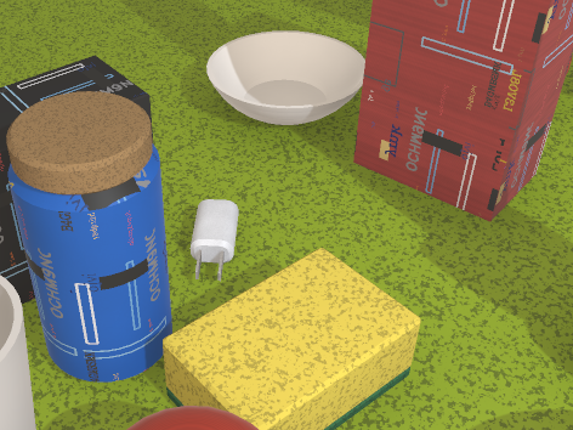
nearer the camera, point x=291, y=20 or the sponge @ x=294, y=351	the sponge @ x=294, y=351
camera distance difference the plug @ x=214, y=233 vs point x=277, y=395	11.4 centimeters
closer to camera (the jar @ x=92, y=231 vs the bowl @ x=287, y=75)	the jar
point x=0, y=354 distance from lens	24.8 centimeters
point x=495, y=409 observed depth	37.9 centimeters
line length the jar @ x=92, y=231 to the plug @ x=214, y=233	13.7 centimeters
